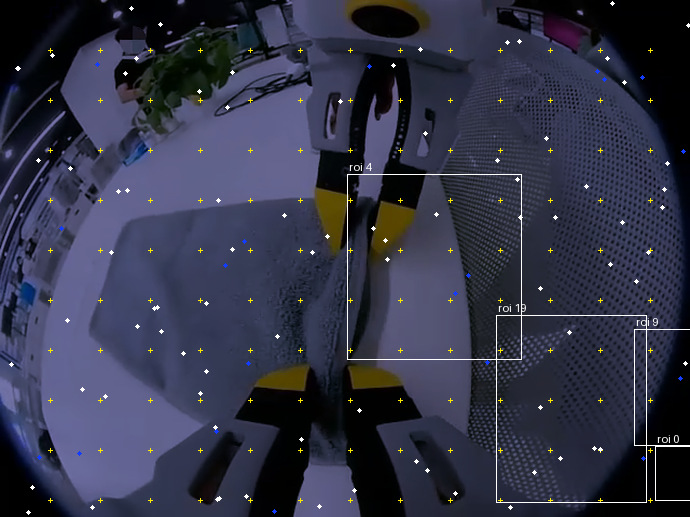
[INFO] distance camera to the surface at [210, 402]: 4 in
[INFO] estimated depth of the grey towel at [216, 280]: 6 in
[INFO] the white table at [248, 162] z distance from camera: 10 in
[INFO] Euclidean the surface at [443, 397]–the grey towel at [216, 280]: 7 in
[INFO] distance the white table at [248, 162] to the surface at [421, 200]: 9 in
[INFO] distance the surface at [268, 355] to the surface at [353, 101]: 6 in
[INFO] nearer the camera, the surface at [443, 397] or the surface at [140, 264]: the surface at [443, 397]
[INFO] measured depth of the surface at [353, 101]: 4 in
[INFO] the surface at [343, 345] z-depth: 5 in
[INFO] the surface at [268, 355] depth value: 5 in
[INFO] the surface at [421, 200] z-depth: 7 in
